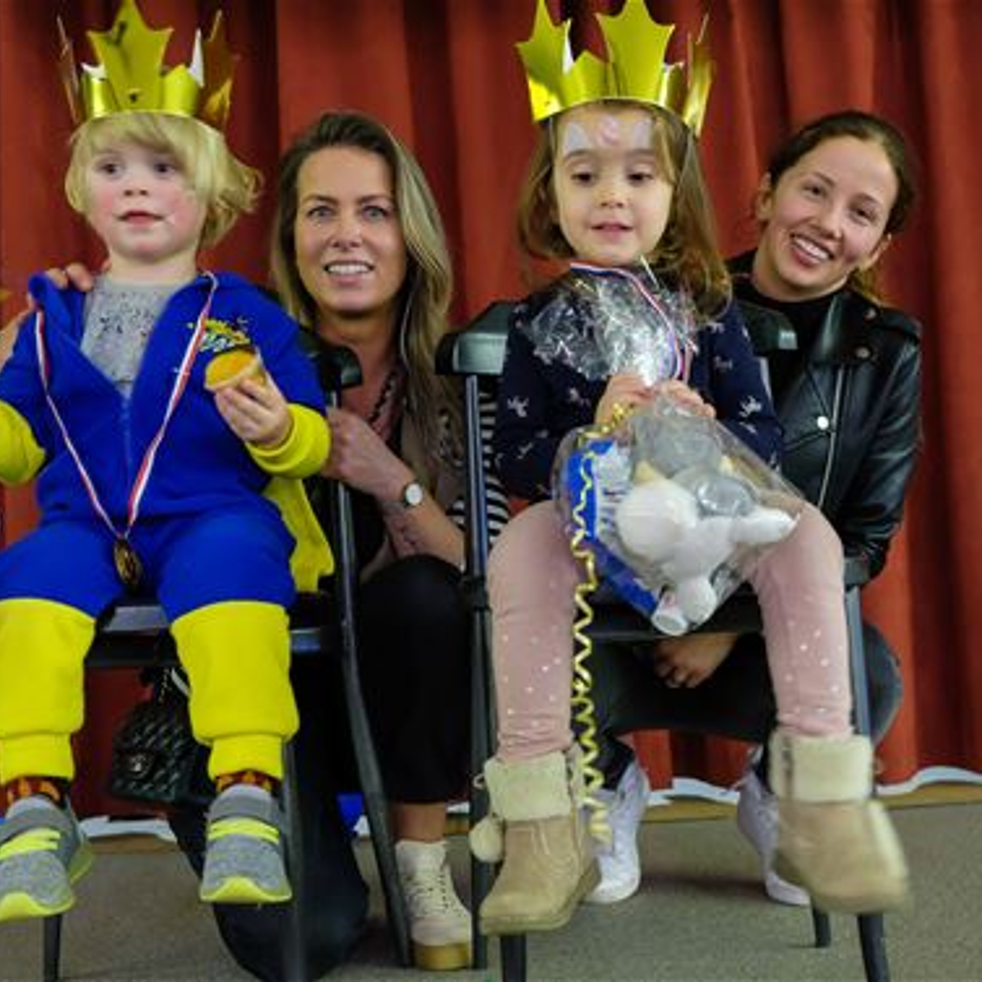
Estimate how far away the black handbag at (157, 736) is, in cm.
154.5
